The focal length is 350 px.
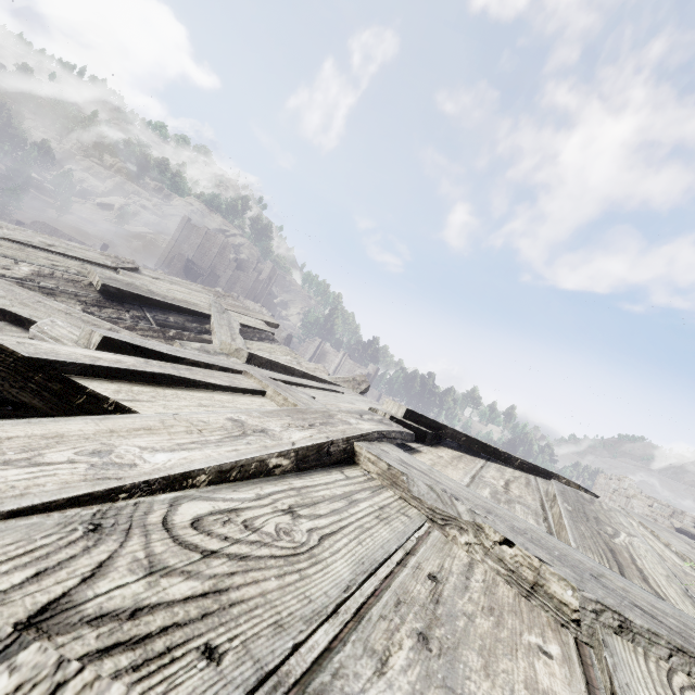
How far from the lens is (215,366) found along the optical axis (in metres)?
3.40

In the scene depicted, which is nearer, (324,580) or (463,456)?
(324,580)

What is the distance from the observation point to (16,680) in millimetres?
469

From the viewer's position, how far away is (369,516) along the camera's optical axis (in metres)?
1.41

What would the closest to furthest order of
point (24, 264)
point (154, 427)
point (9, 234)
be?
point (154, 427) → point (24, 264) → point (9, 234)

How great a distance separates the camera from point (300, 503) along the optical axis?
4.23ft

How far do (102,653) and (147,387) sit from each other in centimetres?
180

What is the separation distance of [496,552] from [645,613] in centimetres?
50

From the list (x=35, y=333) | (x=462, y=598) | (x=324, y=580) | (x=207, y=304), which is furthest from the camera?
(x=207, y=304)

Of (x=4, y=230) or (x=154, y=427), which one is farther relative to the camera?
(x=4, y=230)

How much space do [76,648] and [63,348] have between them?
6.92ft

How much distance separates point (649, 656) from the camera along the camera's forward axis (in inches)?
42.3

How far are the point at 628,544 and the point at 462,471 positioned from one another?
4.09 feet

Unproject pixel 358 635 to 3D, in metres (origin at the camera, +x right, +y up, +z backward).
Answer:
(0.03, -0.68, -0.82)

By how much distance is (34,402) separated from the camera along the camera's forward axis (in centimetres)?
127

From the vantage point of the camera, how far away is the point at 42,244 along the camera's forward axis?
5.46 m

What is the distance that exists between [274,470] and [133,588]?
84 cm

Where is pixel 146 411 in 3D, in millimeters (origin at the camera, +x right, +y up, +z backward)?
(-991, -313, -1710)

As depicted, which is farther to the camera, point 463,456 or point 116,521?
point 463,456

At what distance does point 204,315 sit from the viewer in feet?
22.1

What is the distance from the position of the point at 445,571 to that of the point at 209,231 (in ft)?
268

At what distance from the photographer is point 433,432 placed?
4.20m

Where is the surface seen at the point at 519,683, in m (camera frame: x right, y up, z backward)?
(0.43, -0.84, -0.86)
